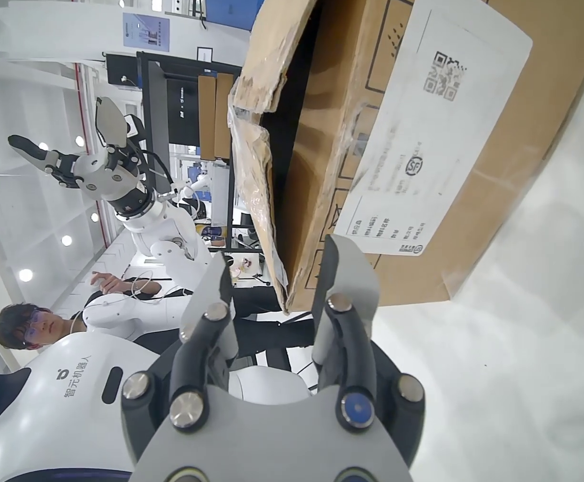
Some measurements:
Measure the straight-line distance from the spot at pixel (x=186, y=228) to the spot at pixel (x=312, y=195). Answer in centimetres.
35.6 centimetres
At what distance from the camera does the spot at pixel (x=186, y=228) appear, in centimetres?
41.9 centimetres
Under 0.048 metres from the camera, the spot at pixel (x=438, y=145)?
No
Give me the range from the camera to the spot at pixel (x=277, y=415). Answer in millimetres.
56 millimetres
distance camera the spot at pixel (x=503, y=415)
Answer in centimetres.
17.0 centimetres
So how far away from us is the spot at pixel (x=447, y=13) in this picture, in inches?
3.4 inches
